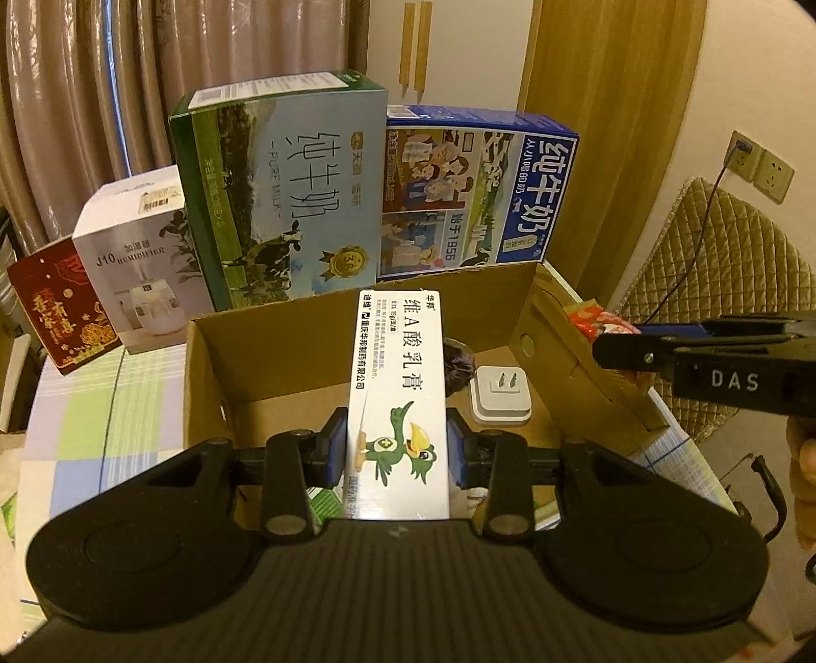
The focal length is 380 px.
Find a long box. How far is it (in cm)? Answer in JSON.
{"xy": [398, 388], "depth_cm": 14.9}
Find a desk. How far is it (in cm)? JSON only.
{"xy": [102, 403], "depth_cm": 34.5}
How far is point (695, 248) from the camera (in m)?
0.64
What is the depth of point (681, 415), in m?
0.72
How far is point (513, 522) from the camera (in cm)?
6.1
